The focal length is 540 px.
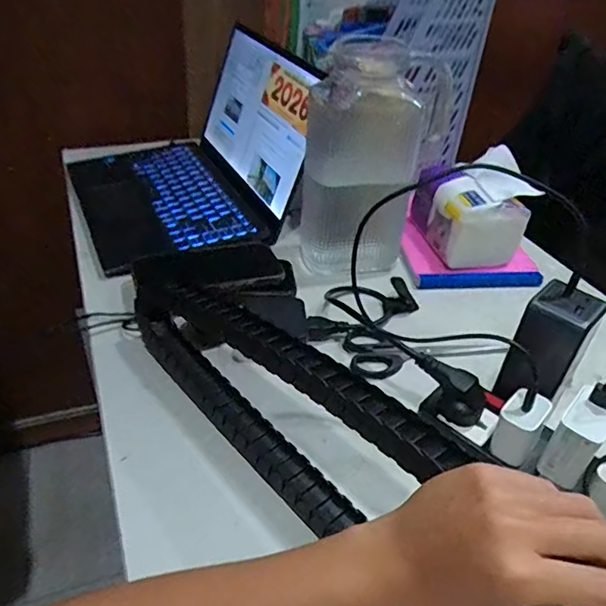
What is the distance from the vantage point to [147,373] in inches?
20.87

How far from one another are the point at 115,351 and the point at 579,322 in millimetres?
427

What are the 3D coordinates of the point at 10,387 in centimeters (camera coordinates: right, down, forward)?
(-67.4, 19.4, 123.6)

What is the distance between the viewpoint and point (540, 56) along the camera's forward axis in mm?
1155

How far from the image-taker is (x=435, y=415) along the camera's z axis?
45.6 centimetres

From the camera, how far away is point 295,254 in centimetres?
70.5

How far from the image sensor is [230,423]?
454 millimetres

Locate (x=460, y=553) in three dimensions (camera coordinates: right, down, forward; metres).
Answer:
(0.074, 0.117, 0.252)

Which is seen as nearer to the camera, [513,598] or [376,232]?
[513,598]

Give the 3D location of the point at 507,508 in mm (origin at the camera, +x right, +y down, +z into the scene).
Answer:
(96, 97, 252)

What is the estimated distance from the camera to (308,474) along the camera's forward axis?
42.3 cm

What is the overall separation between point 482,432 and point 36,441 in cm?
136.9

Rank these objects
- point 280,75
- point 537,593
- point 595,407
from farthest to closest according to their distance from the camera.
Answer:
point 280,75 > point 595,407 > point 537,593

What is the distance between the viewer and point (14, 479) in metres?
1.306

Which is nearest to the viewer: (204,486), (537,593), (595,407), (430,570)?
(537,593)

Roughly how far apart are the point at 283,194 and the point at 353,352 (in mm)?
268

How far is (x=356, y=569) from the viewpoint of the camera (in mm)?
286

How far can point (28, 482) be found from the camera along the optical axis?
1301 millimetres

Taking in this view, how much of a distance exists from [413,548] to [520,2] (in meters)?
1.166

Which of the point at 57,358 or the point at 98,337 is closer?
the point at 98,337

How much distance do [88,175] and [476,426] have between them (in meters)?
0.699

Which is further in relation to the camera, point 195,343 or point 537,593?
point 195,343

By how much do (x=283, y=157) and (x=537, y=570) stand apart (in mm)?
590
